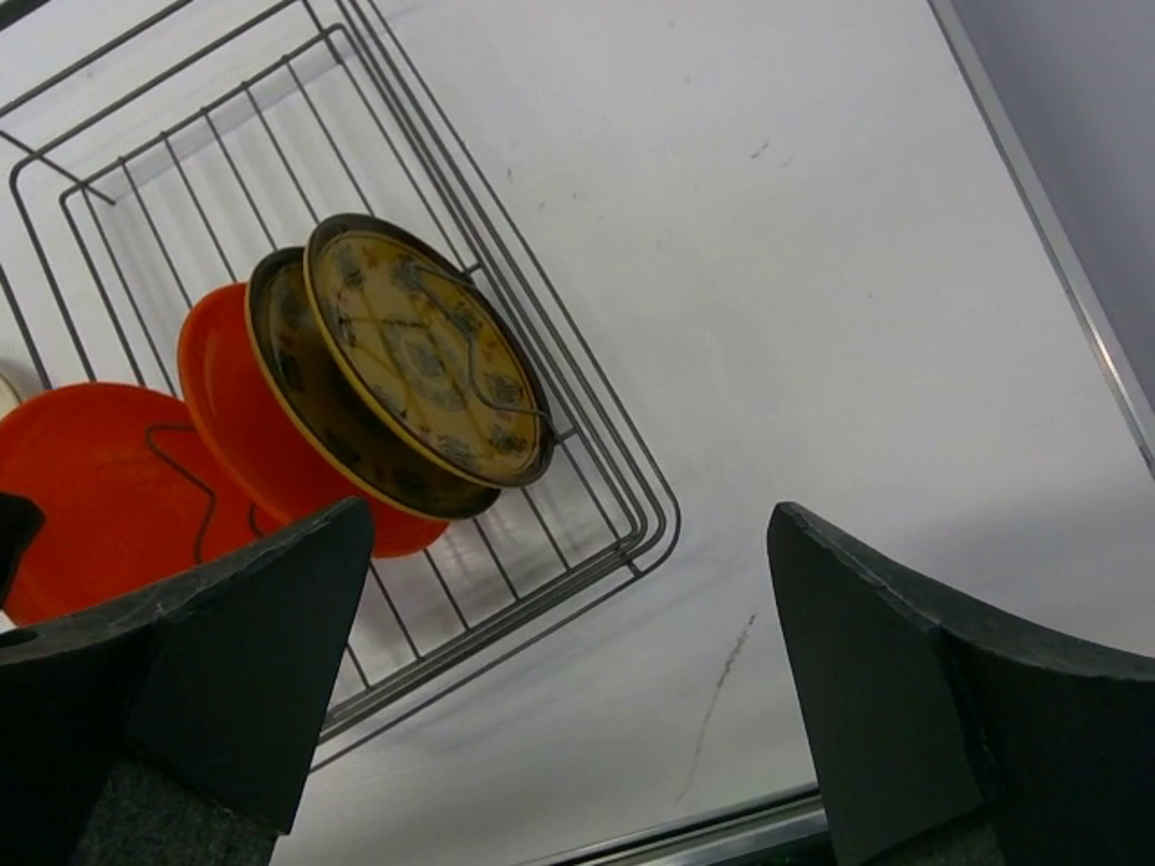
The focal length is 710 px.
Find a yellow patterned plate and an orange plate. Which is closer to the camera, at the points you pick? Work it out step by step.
Yellow patterned plate: at (406, 325), depth ≈ 32.3 cm
Orange plate: at (239, 415), depth ≈ 28.0 cm
Comparison: 28.0 < 32.3
Answer: orange plate
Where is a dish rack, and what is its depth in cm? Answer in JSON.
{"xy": [298, 116], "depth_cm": 44.7}
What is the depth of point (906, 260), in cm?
38.7
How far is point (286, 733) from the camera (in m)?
0.111
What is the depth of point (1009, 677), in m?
0.063
